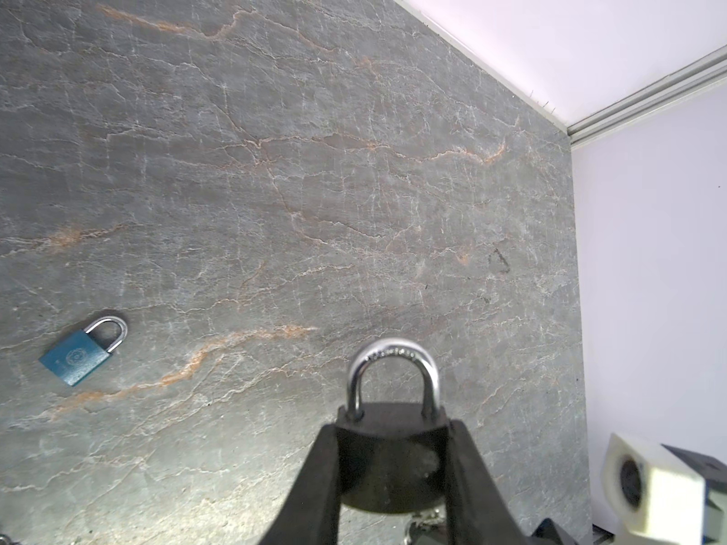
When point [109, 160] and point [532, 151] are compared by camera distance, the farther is point [532, 151].
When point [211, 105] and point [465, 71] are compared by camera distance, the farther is point [465, 71].
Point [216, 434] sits 25cm from the camera.
